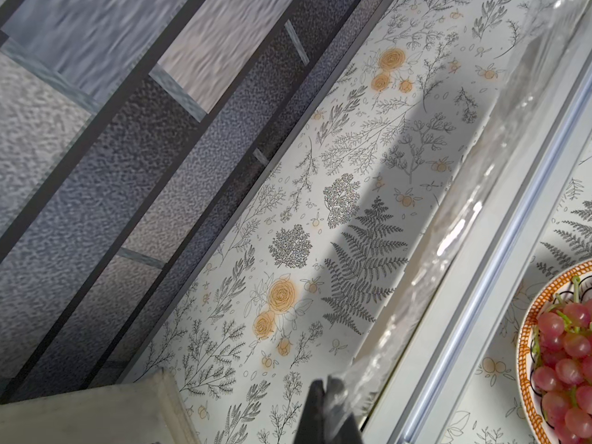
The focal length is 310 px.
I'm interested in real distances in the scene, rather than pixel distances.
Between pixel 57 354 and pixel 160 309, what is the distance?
12.3 centimetres

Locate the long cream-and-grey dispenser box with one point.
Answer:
[522,228]

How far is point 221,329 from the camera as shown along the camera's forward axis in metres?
0.421

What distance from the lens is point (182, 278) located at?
0.494 metres

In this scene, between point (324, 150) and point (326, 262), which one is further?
point (324, 150)

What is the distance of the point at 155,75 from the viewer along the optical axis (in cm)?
33.9

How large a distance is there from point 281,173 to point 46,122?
26.4 cm

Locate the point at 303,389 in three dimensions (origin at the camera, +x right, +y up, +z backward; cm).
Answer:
(1.0, -17.5, -35.4)

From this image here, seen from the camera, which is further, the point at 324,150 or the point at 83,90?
the point at 324,150

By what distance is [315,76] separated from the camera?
1.659 ft

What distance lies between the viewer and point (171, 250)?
17.94 inches

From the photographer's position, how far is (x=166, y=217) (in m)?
0.426

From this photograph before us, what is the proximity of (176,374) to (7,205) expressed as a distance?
259 mm

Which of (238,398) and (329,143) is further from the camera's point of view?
(329,143)

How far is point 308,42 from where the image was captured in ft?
1.524

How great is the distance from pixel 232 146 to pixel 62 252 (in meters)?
0.227

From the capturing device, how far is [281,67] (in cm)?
45.1

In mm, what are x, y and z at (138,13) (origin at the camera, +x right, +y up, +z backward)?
(-147, 184, -304)
